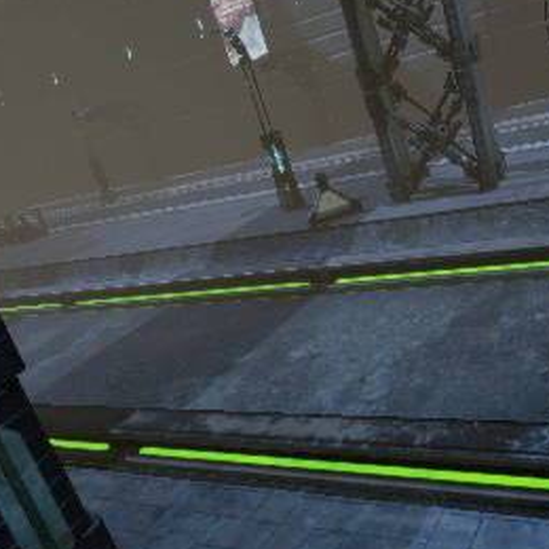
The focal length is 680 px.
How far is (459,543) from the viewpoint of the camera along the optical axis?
5.80 m

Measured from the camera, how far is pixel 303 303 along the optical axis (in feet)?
54.0

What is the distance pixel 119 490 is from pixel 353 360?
5176 millimetres

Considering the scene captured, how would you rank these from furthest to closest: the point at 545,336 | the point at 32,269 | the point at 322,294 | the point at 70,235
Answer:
the point at 70,235 > the point at 32,269 > the point at 322,294 > the point at 545,336

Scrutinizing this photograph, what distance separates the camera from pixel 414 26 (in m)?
15.9

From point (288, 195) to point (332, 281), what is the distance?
554cm

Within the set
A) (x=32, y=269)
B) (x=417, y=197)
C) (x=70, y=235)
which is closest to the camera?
(x=417, y=197)

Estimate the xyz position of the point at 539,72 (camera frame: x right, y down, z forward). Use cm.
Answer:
(1126, -851, 2711)

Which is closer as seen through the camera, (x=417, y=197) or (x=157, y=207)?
(x=417, y=197)

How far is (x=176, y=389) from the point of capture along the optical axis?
1407cm

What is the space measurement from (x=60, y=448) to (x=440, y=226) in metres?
9.49

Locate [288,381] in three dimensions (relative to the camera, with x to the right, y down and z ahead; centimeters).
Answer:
(34, 198, 1266)

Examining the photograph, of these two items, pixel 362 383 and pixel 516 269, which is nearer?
pixel 362 383

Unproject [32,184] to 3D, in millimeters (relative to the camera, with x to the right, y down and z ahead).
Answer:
(-16021, -6144, 49373)

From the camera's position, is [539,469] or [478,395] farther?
[478,395]

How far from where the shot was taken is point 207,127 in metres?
38.5

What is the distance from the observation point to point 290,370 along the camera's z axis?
13.1 m

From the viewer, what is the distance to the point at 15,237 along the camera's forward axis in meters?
33.6

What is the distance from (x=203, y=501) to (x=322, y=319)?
7.50 meters

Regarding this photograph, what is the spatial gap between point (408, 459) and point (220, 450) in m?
3.44

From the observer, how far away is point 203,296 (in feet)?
62.2

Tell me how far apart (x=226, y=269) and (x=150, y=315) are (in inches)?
103

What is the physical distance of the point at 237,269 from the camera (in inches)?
725
